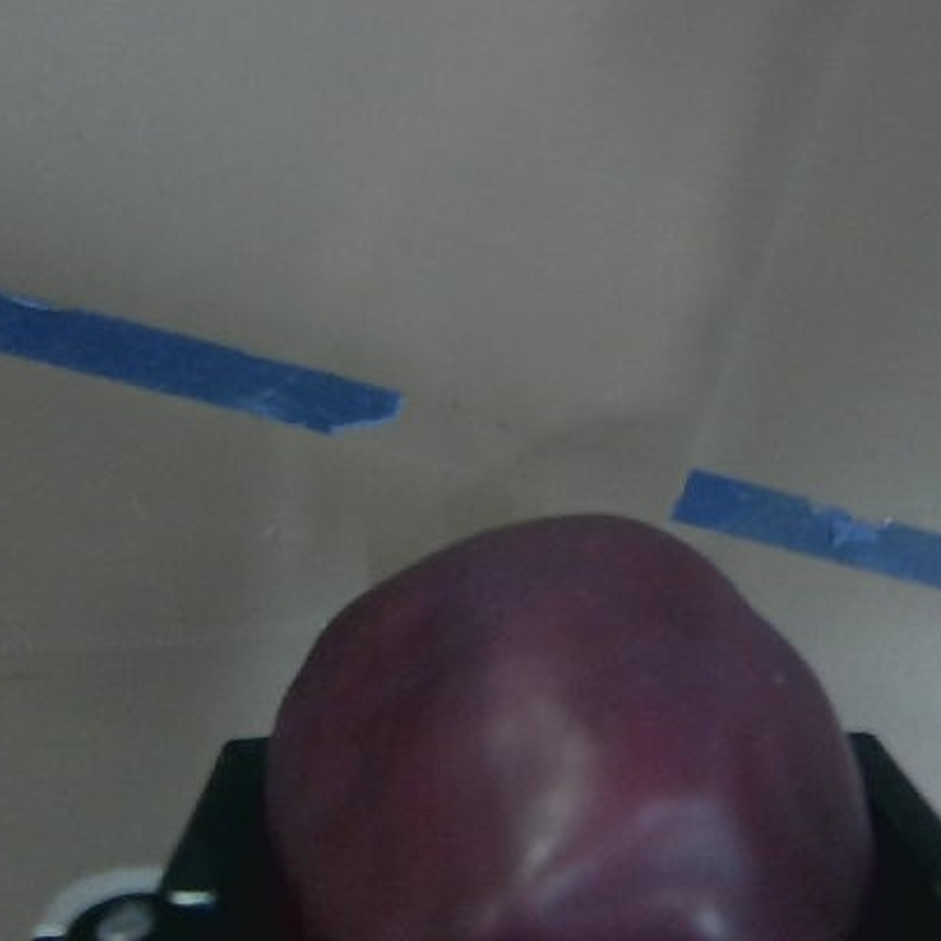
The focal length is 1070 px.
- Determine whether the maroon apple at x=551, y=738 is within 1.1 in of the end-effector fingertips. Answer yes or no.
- No
